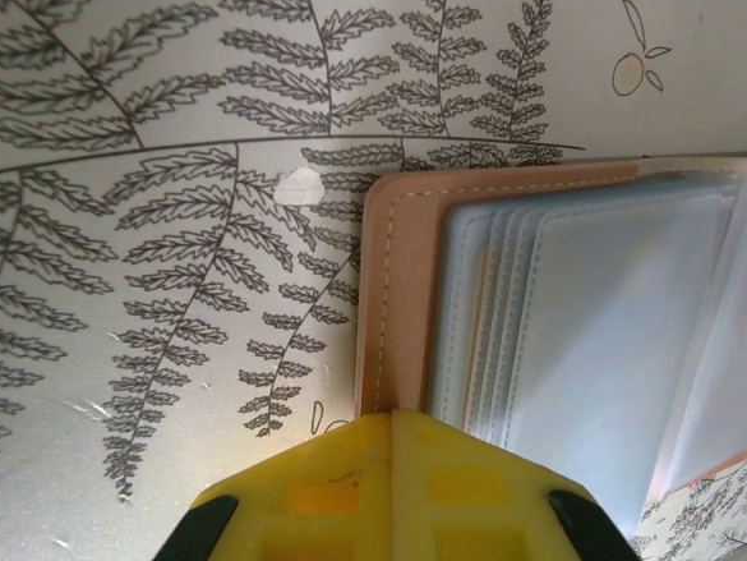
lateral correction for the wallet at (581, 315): Right
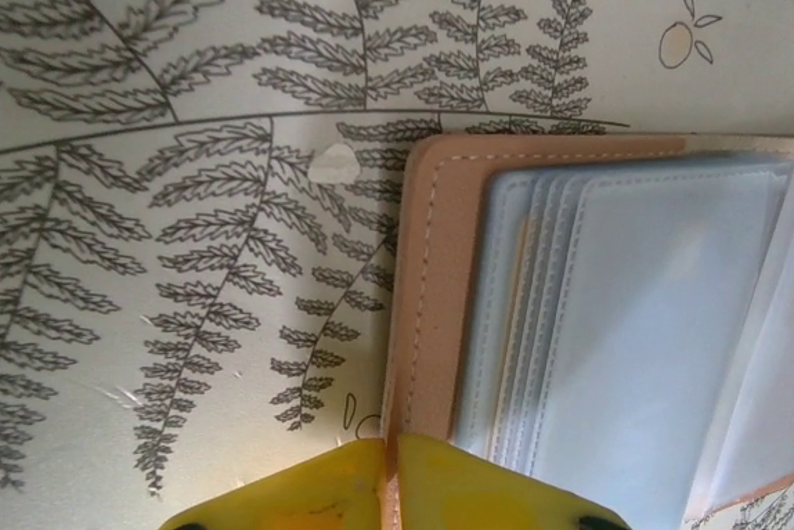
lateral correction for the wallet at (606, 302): Right
